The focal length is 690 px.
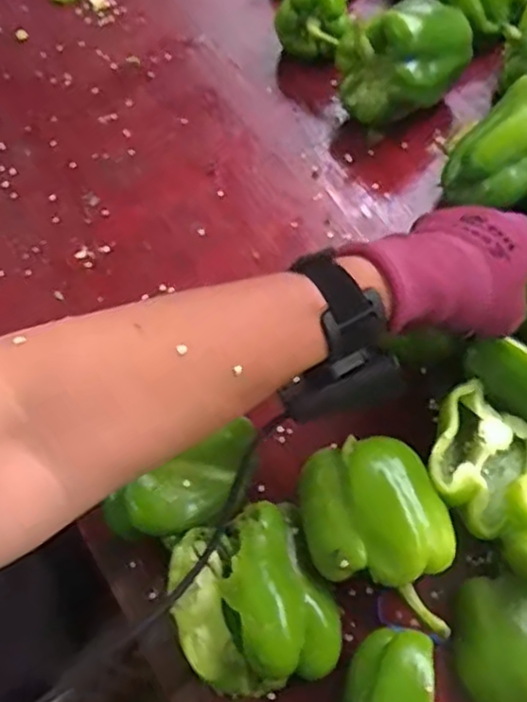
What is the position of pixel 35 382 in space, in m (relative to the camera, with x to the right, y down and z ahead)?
(-0.093, 0.013, 0.283)

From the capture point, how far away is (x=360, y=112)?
65.3 cm

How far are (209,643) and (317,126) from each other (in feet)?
1.668

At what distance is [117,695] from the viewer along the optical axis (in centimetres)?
59.9

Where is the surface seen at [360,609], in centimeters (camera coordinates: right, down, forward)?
(6.4, 17.1, 44.3)

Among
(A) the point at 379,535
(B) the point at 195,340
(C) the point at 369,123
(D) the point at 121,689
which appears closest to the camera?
(B) the point at 195,340

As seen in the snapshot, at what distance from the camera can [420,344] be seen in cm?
51.7

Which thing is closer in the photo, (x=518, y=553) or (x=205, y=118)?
(x=518, y=553)

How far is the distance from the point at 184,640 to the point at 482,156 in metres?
0.427

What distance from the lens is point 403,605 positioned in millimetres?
438

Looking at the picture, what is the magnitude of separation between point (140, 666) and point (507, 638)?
32.7cm

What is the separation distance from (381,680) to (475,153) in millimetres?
406

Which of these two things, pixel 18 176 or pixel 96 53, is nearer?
pixel 18 176

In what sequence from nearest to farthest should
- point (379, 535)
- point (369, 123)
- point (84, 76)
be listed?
point (379, 535), point (369, 123), point (84, 76)

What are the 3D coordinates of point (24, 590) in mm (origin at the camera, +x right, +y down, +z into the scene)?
(-166, 167, 476)

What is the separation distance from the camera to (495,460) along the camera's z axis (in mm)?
477

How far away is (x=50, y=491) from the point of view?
28.2cm

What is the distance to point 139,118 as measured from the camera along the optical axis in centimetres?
69.5

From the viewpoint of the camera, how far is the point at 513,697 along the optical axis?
0.387 m

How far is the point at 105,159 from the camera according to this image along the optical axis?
674 millimetres

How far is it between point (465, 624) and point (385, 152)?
1.408 feet

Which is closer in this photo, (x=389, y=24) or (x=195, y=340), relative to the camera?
(x=195, y=340)

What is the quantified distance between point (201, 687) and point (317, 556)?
0.119 m
